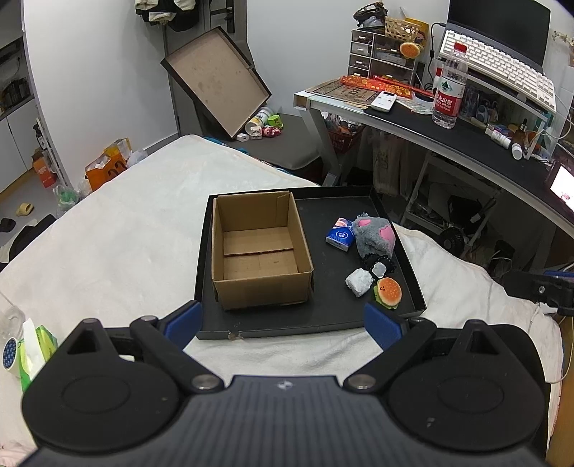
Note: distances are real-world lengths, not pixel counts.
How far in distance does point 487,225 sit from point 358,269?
2.324ft

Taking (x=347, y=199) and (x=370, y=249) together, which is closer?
(x=370, y=249)

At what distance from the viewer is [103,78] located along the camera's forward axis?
3.658ft

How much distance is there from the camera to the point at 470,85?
21.76 inches

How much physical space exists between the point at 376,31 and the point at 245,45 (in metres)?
0.662

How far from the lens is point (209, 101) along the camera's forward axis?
2.792ft

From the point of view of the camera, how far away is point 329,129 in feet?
2.624

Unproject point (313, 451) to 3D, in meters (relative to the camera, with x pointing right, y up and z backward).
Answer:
(0.005, -0.040, -0.038)

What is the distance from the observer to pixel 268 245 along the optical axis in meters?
0.541

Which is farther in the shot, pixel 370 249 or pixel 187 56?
pixel 187 56

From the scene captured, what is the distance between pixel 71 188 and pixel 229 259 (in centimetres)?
148.8

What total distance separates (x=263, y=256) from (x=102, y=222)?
46.7 cm

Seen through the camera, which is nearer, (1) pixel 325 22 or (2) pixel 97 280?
(2) pixel 97 280

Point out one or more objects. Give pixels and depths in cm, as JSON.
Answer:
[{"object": "burger-shaped toy", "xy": [388, 292], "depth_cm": 44.7}, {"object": "white crumpled wad", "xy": [358, 282], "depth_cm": 46.4}, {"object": "black tray", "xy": [409, 280], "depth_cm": 48.4}, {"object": "white blanket", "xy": [136, 230], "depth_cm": 58.5}, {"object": "blue tissue pack", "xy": [339, 237], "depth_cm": 54.1}, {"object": "open cardboard box", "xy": [260, 252], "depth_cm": 52.8}]

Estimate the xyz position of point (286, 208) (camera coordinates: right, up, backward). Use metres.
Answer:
(0.003, 0.064, -0.541)

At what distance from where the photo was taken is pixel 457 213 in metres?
0.823

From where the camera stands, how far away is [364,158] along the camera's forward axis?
107.7 cm

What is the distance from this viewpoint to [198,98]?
0.811 metres
